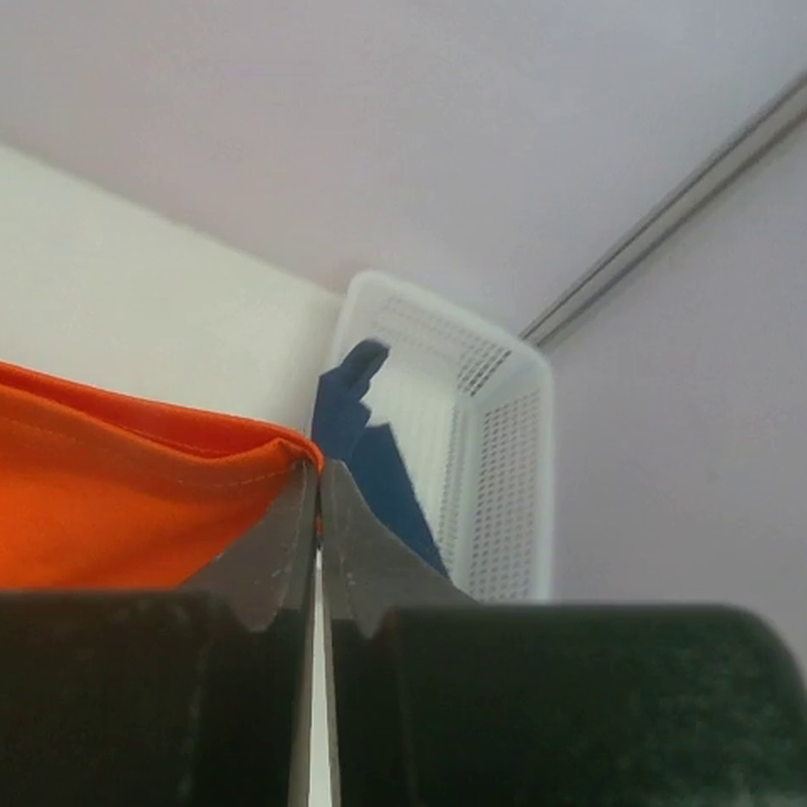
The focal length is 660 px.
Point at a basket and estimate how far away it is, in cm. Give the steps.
Position in the image: (462, 391)
Edge pixels: (390, 276), (552, 564)
Size in the image = sqrt((552 - 390)^2 + (564 - 276)^2) = 330 px
Real size ≈ 37.7 cm
Depth = focal length * real size / size in the image = 660 * 37.7 / 330 = 75.4 cm
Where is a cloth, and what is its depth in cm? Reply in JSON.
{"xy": [342, 433], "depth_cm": 60.0}
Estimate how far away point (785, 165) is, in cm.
54.6
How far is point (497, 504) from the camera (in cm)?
73.5
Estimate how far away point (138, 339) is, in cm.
71.1
